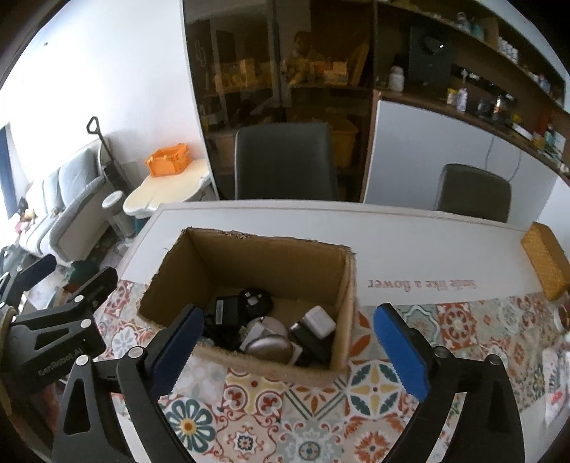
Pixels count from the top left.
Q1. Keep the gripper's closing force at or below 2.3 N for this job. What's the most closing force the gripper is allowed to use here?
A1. The gripper may use at most 2.3 N of closing force.

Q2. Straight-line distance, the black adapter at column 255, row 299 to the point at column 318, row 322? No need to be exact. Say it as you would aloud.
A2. One hundred eleven millimetres.

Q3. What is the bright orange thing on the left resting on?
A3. It is resting on a small pale table.

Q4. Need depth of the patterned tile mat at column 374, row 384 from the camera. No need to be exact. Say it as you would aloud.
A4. Two hundred sixty-five millimetres.

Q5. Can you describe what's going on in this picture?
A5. An open cardboard box holding a few black, white and silver items sits on a white table partly covered by a colourful patterned tile mat. Black robot arms or grippers reach in from the bottom and left of the view. Behind the table are dark chairs, a glass-fronted cabinet, a counter with bottles and a grey sofa.

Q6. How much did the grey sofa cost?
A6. Can't tell from the photo.

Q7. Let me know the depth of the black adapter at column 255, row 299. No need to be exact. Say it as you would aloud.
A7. Three hundred forty-three millimetres.

